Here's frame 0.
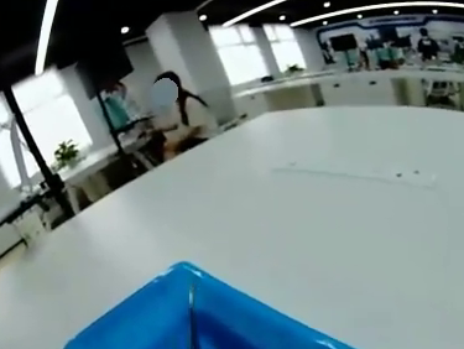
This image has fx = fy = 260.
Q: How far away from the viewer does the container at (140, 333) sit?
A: 6.6 inches
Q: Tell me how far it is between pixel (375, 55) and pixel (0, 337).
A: 228.8 inches
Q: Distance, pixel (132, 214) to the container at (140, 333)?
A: 13.3 inches
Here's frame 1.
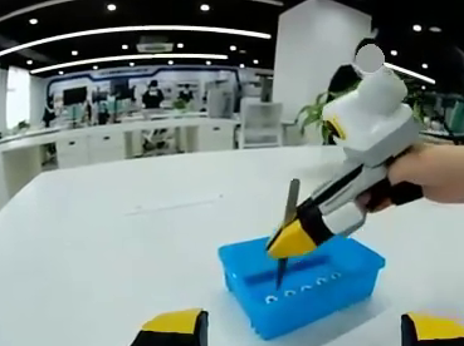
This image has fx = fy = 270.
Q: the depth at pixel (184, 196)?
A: 25.3 inches
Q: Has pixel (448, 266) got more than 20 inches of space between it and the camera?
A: no
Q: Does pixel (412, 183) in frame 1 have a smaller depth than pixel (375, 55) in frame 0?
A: yes
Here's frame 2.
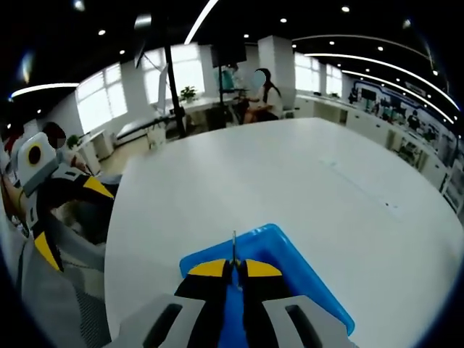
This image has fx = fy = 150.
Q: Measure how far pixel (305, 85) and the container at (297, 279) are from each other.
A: 220.0 inches
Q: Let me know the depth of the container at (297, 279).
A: 5.5 inches
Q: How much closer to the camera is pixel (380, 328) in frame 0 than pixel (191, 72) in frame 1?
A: 191.0 inches
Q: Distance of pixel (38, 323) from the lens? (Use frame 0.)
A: 9.0 inches
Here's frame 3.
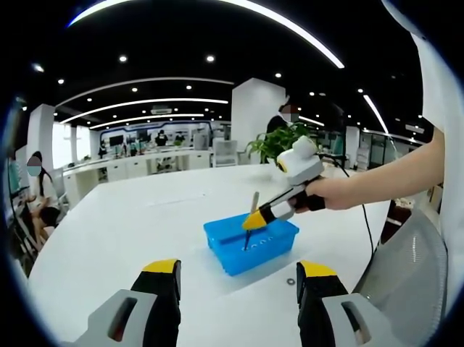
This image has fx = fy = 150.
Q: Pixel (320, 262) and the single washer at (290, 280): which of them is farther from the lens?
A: pixel (320, 262)
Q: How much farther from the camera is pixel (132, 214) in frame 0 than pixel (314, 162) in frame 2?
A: 3.4 inches
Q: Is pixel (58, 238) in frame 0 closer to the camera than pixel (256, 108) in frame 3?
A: yes
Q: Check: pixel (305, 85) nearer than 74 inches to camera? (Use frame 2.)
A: no
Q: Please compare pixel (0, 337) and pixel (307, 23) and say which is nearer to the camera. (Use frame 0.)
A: pixel (0, 337)
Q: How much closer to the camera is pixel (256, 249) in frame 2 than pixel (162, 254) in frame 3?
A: 3.3 inches
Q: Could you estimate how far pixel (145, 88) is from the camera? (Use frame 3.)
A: 114.8 inches
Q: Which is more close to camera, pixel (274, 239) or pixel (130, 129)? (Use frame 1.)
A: pixel (274, 239)
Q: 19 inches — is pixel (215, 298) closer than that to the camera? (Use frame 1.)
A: yes
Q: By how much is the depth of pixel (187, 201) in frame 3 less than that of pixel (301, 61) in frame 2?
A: 111.7 inches
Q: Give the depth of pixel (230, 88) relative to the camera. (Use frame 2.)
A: 58.0 inches
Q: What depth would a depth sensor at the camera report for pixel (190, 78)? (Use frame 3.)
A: 113.2 inches
